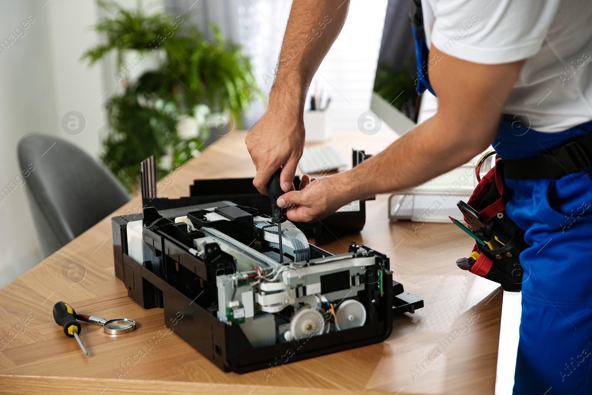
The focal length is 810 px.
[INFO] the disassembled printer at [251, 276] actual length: 16.3 inches
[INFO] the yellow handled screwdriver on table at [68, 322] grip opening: 0.9 inches
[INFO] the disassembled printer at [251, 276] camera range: 40.9 inches
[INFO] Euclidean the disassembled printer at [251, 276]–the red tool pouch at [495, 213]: 16.1 inches
